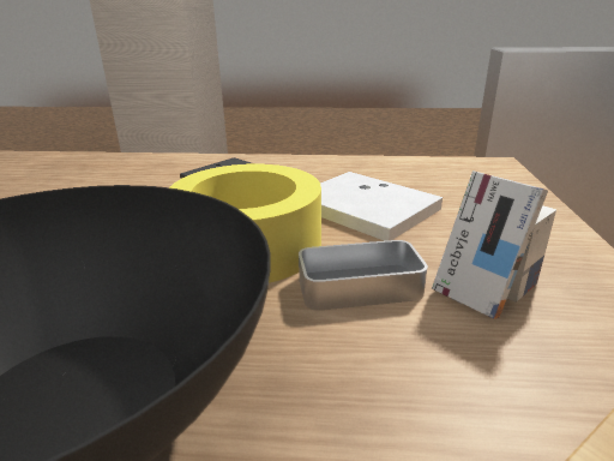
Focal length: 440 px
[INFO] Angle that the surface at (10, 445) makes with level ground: 0°
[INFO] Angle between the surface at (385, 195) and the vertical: 90°
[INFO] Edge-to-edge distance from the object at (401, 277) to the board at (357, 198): 3.5 centimeters
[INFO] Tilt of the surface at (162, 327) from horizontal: 42°
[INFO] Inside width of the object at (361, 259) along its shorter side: 3.9 centimeters
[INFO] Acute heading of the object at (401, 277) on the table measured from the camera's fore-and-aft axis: 82°
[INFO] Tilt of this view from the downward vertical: 63°
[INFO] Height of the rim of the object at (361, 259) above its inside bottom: 1.9 centimeters
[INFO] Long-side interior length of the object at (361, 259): 7.4 centimeters
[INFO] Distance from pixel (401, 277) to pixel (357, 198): 14.0 centimeters
